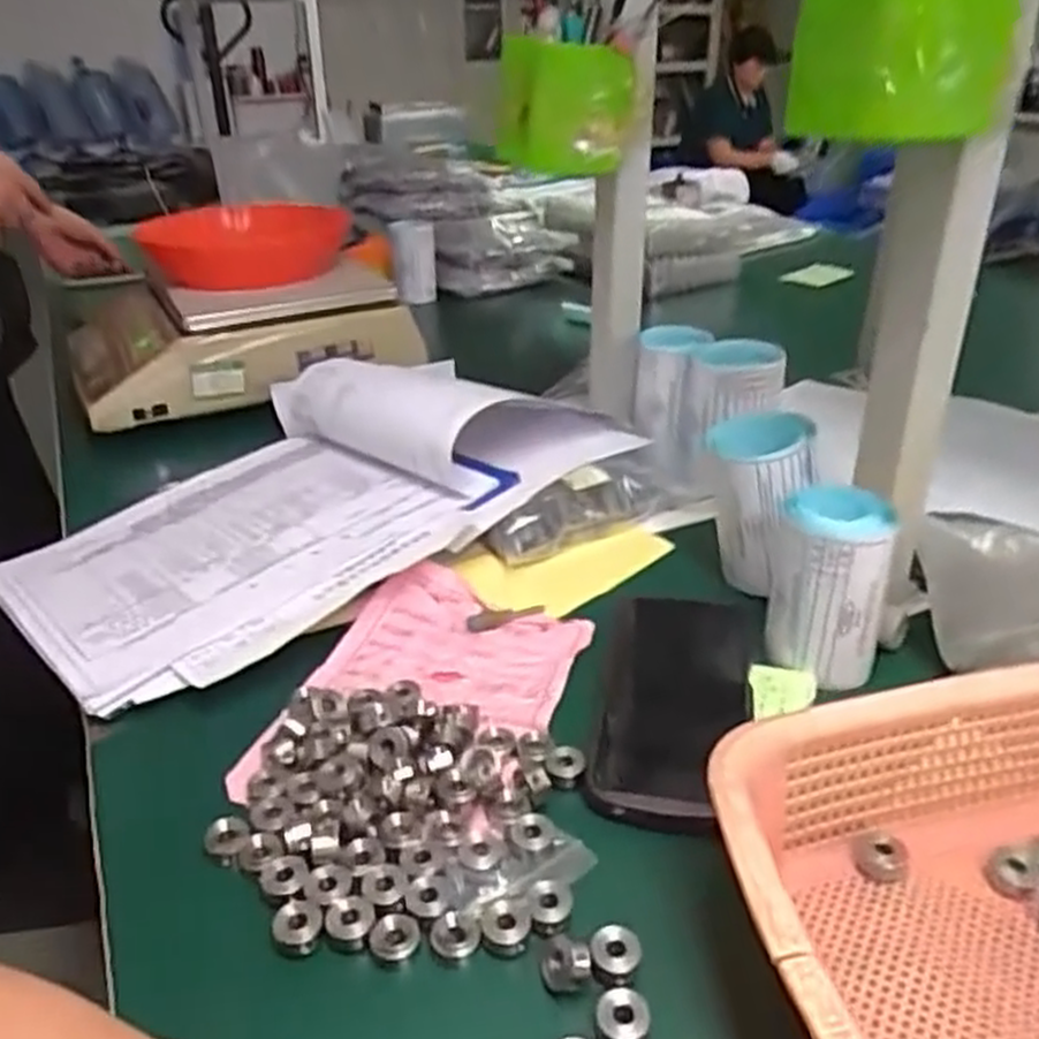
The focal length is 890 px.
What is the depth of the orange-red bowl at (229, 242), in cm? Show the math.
Edge pixels: (135, 241), (350, 227)
Physical size ≈ 22.7 cm
Size in pixels = √((350 − 135)² + (241 − 227)²) = 215 px
Distance from the camera = focal length × physical size / size in pixels = 890 × 22.7 / 215 = 94.0 cm
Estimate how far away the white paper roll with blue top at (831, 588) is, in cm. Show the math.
Edge pixels: (853, 486), (818, 688)
Physical size ≈ 11.5 cm
Size in pixels = √((853 − 818)² + (688 − 486)²) = 205 px
Distance from the camera = focal length × physical size / size in pixels = 890 × 11.5 / 205 = 49.9 cm
